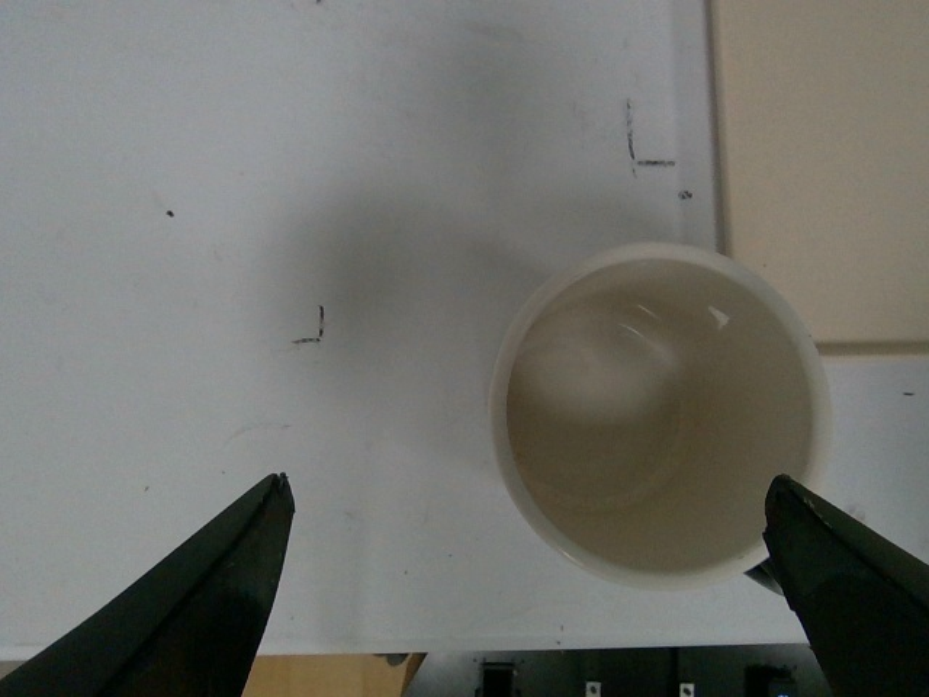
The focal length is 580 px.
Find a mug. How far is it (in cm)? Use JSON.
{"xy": [661, 414], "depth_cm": 23.7}
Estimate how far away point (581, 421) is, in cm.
23.5
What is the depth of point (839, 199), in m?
0.25
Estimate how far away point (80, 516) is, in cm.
22.5
